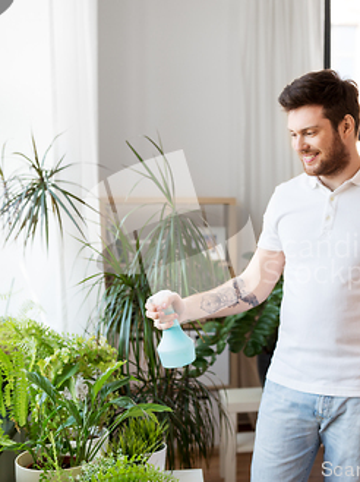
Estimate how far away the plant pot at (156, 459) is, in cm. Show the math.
Opposite edges: (164, 444), (164, 470)
Actual size ≈ 6.5 cm
Apparent size = 470 − 444 = 26 px
Focal length ≈ 600 px
Distance from the camera = focal length × actual size / apparent size = 600 × 6.5 / 26 = 150.0 cm
